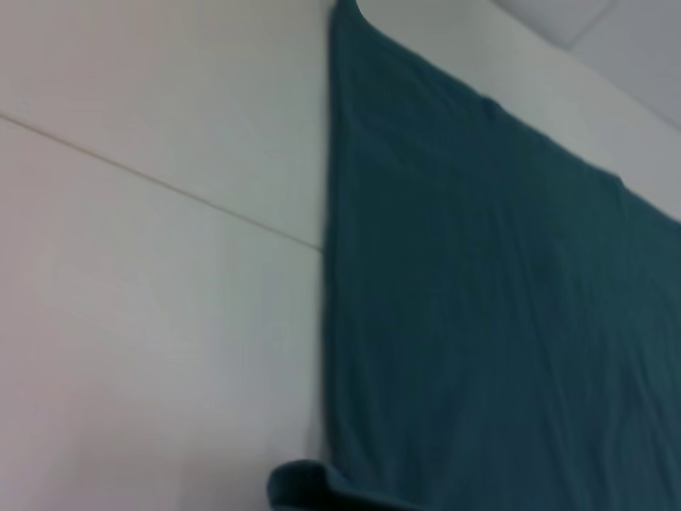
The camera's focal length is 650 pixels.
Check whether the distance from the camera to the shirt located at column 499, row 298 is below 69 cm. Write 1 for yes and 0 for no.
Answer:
1
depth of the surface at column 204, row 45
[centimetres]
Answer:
41.7
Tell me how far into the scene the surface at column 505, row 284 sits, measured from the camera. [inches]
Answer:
18.2
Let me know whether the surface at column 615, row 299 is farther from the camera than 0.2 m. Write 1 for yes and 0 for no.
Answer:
1
